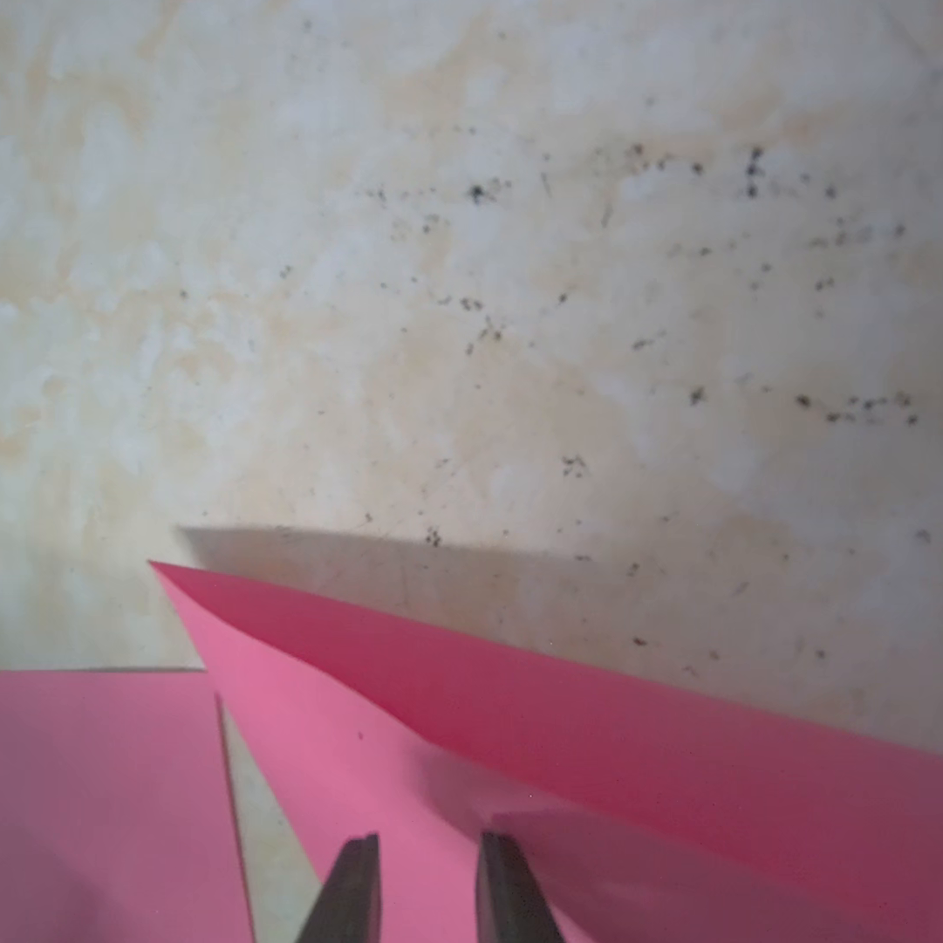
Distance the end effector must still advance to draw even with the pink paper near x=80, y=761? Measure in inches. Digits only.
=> 3.0
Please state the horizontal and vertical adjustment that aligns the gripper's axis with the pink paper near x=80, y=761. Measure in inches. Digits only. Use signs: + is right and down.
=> (-4.7, 2.7)
